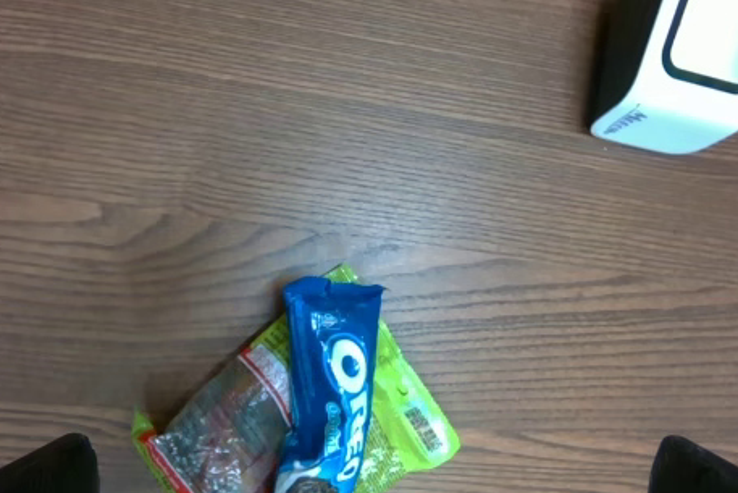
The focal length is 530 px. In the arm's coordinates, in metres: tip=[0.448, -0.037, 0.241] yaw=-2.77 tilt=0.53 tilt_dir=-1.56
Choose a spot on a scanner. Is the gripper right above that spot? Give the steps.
Scanner: at (695, 60)
Where the gripper would land: (291, 352)
Error right in the image ~ 0.242 m
Error up in the image ~ 0.178 m
Image right, in the arm's axes = (cos(yaw), sin(yaw)) = (cos(-2.77), sin(-2.77)) = (-0.932, -0.363)
Image up, in the arm's axes = (-sin(yaw), cos(yaw)) = (0.363, -0.932)
Move = error right * image right + error up * image up = 0.242 * (-0.932, -0.363) + 0.178 * (0.363, -0.932) = (-0.161, -0.254) m
Goal = tip + move = (0.448, -0.037) + (-0.161, -0.254) = (0.287, -0.291) m
Length of the move = sqrt((-0.161)**2 + (-0.254)**2) = 0.301 m
Lined up (within 0.02 m)? 0.301 >= 0.02, so no
